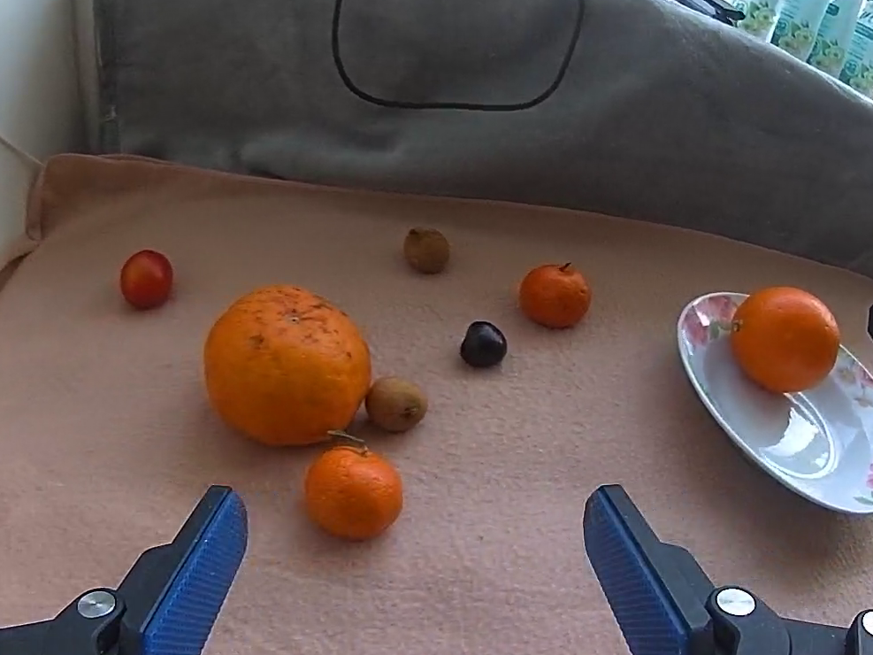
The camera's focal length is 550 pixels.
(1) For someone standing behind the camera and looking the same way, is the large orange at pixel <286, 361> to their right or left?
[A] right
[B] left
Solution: [B] left
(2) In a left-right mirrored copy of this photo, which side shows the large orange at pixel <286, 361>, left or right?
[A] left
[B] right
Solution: [B] right
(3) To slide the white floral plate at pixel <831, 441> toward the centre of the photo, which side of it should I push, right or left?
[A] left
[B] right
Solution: [B] right
